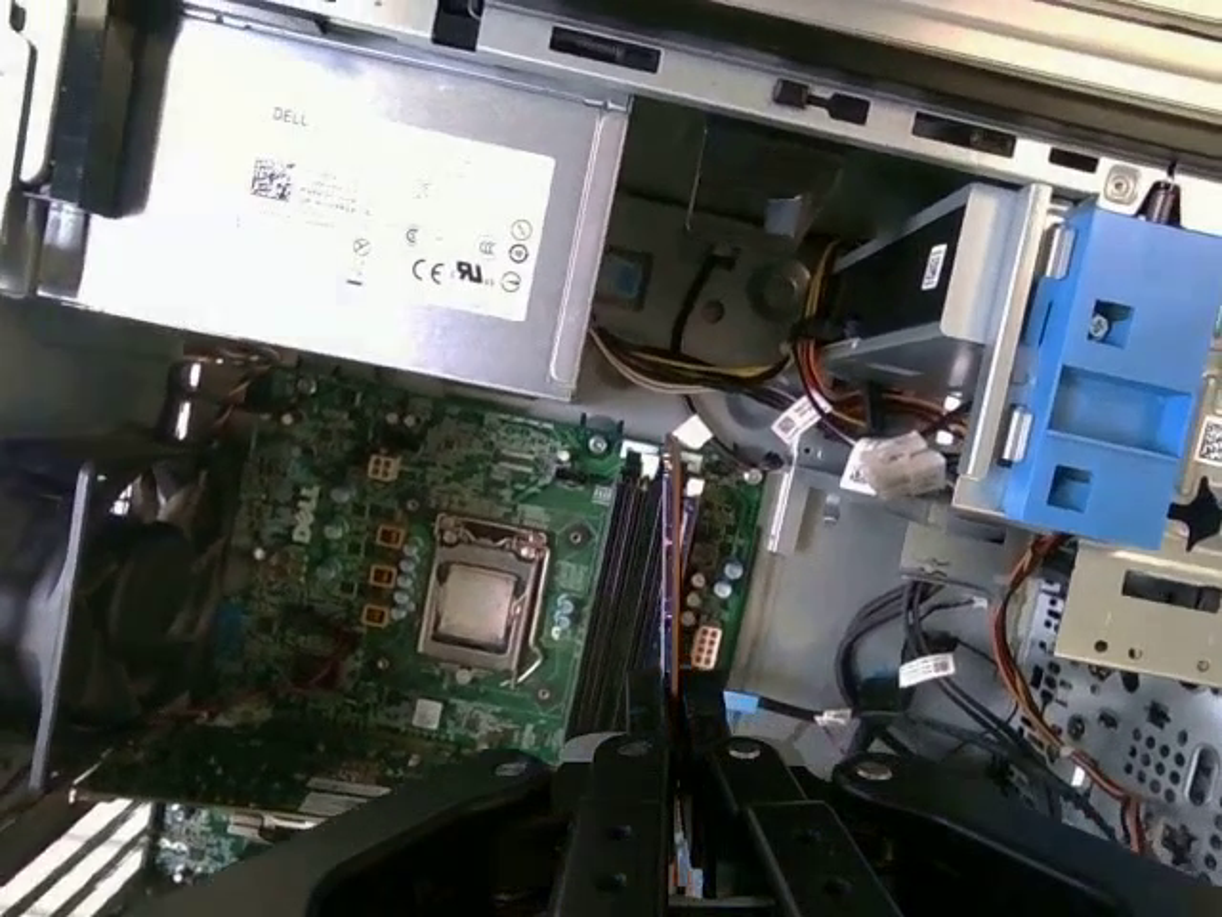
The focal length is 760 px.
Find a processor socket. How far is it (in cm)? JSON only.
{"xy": [489, 564], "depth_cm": 34.1}
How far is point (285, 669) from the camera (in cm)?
34.5
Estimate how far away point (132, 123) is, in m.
0.188
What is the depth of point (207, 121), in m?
0.189
